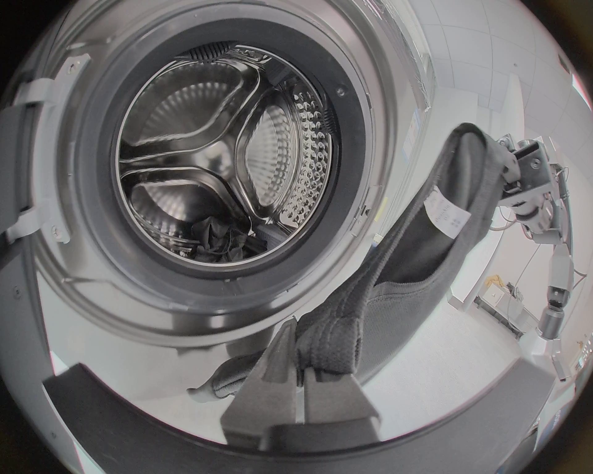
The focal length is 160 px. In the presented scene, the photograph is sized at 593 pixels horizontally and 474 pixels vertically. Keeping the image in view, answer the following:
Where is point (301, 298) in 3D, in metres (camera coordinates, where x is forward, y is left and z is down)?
(0.273, -0.009, 0.109)

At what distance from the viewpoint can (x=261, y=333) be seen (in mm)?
246

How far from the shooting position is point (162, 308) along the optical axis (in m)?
0.123

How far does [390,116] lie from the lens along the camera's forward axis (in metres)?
0.186

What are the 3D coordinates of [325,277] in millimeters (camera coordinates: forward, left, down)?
(291, -54, 77)

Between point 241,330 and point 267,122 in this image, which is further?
point 267,122

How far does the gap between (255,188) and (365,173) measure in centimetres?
32.1

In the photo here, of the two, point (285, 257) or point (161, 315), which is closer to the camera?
point (161, 315)

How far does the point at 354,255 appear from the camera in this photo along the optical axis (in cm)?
30.9

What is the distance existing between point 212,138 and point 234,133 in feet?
0.174

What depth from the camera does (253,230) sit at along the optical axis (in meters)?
0.495

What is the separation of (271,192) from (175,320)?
0.426m

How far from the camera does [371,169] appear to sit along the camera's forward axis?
217 millimetres

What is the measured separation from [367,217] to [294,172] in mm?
295

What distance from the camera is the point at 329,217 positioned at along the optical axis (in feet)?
0.878

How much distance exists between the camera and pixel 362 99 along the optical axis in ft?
0.465

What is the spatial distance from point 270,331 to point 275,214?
1.173ft

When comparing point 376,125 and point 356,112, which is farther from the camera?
point 376,125

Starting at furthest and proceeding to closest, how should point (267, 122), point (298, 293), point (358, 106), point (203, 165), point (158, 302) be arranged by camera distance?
1. point (267, 122)
2. point (203, 165)
3. point (298, 293)
4. point (358, 106)
5. point (158, 302)

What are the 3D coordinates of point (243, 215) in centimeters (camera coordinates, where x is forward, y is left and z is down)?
(45.7, 15.5, -6.3)

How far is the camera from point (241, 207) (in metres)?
0.436

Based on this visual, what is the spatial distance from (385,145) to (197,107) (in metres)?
0.381

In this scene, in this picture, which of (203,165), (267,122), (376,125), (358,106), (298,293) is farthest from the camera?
(267,122)
